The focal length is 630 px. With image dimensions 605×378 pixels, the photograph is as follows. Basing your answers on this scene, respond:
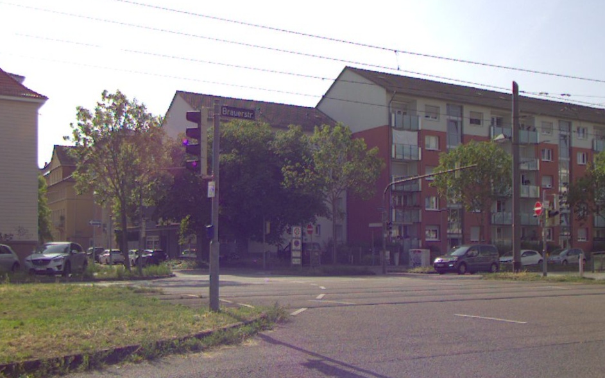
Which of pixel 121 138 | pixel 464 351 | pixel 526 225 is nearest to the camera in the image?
pixel 464 351

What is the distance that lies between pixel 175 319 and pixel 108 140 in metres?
25.2

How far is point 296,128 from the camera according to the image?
46785 mm

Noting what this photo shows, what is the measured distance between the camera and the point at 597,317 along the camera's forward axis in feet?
39.5

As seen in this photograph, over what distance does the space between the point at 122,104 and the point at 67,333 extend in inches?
1016

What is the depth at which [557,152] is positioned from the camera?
69440 mm

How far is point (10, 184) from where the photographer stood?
35.9 meters

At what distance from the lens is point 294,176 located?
39.2 meters

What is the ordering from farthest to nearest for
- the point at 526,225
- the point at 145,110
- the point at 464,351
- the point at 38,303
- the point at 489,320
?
the point at 526,225, the point at 145,110, the point at 38,303, the point at 489,320, the point at 464,351

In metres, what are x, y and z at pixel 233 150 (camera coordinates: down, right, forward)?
(-2.48, -4.76, 42.52)

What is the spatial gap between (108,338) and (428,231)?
53346 millimetres

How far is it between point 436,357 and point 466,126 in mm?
56340

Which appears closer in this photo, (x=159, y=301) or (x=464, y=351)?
(x=464, y=351)

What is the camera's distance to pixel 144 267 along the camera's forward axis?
29234 millimetres

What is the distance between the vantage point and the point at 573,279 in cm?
2223

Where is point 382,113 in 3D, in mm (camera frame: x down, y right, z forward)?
(-6200, 6700, 56195)

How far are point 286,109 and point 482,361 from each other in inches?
2106

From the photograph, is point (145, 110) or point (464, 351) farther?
point (145, 110)

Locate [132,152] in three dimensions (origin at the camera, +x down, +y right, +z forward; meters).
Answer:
(-1.77, -8.63, 31.42)

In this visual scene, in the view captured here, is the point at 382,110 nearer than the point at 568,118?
Yes

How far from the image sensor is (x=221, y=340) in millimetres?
8218

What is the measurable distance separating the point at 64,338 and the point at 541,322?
784 cm

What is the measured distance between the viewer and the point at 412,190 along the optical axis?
5768cm
